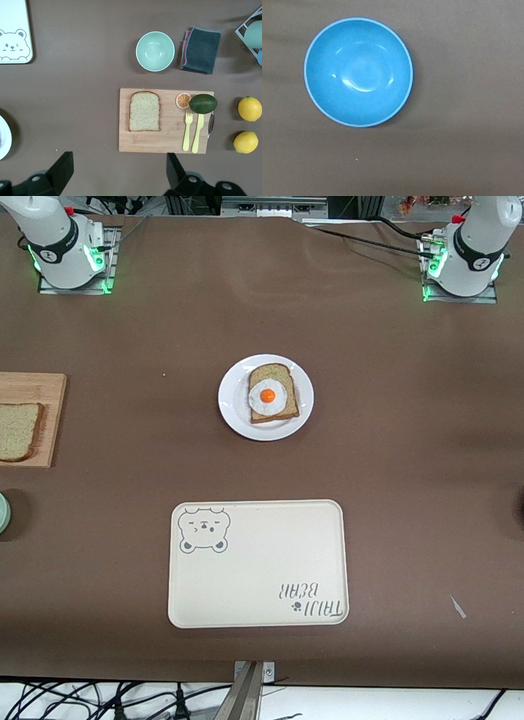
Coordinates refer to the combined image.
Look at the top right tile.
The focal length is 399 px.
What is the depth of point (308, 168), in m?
0.564
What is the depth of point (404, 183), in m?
0.569
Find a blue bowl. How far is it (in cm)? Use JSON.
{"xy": [357, 73], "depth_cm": 52.9}
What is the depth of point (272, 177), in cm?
56.6
